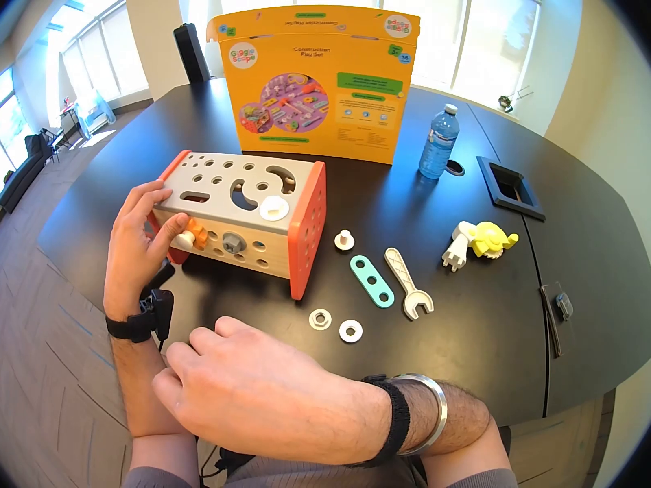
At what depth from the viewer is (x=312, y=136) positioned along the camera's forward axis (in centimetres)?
54.1

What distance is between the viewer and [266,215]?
0.903 ft

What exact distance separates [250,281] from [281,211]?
7.15 inches

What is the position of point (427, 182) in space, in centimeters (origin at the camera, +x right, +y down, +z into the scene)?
(24.3, -14.5, 55.1)

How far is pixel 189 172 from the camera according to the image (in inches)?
12.86

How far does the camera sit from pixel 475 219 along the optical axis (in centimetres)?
49.8

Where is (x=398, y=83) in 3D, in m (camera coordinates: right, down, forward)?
(0.147, -0.312, 0.401)

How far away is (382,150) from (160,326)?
21.85 inches

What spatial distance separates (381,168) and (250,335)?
20.68 inches

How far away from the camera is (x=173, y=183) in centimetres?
31.4

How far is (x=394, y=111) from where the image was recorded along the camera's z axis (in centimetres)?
45.4

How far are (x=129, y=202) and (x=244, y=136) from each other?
377 millimetres

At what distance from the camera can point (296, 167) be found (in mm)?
327

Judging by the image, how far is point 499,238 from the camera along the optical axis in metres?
0.416

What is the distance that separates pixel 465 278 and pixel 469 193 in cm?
25.0

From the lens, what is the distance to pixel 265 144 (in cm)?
57.6

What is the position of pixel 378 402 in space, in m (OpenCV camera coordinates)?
(0.033, 0.093, 0.125)

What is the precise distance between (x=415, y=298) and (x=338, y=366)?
0.164 m
